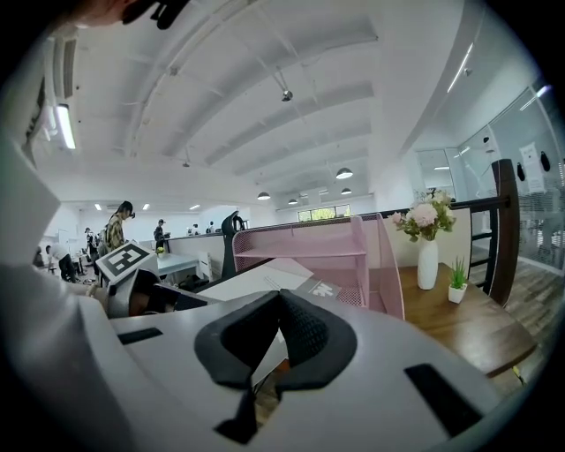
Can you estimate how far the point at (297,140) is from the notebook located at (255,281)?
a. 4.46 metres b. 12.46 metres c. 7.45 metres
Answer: a
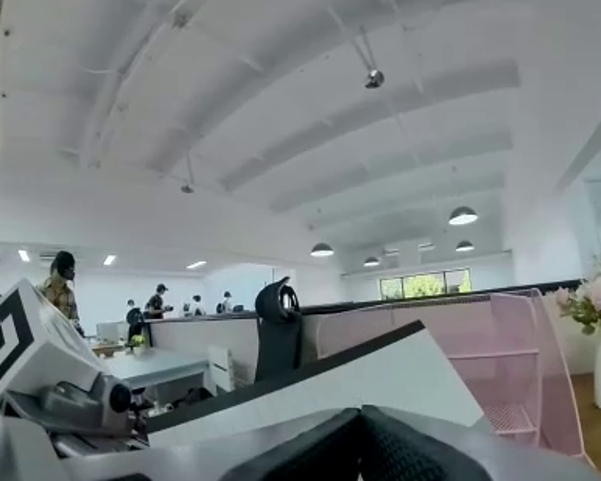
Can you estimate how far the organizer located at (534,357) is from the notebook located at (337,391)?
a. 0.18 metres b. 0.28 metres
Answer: a
